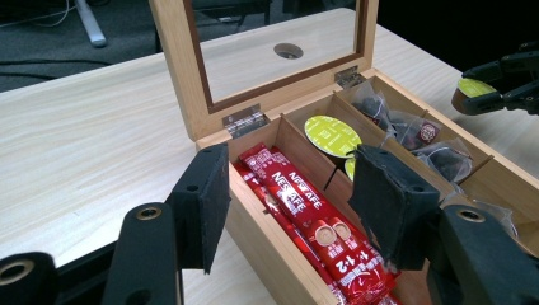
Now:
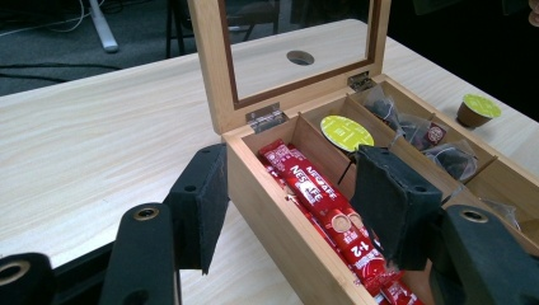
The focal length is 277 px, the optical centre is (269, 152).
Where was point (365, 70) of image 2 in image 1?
[353, 65]
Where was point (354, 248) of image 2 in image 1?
[339, 263]
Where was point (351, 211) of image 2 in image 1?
[337, 220]
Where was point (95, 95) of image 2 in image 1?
[68, 98]
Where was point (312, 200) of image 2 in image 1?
[294, 210]
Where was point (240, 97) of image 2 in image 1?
[216, 99]
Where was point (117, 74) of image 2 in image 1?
[92, 74]
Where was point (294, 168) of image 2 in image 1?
[276, 175]
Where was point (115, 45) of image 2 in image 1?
[102, 39]
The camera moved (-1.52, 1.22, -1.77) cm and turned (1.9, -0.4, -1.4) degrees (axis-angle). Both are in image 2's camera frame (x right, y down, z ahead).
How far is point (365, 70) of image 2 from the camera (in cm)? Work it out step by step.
In image 1: (353, 65)
Lens distortion: small
With the camera's turn undone = (353, 65) rotated by (-1.9, 0.4, 1.4) degrees = (356, 77)
Shift in x = 356 - 365 = -9 px, too small to triangulate
Estimated depth ≈ 32.1 cm
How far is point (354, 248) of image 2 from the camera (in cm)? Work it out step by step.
In image 1: (339, 263)
Lens distortion: small
With the camera's turn undone = (339, 263) rotated by (-1.9, 0.4, 1.4) degrees = (339, 276)
Shift in y = 276 - 248 = 28 px
Pixels from centre = 276 - 152 = 124 px
Depth = (focal length * move down - pixels from centre * move ahead) / shift = (277 * 1.22 - 124 * (-1.77)) / 28 = (337.94 - (-219.48)) / 28 = 557.42 / 28 = 19.9 cm
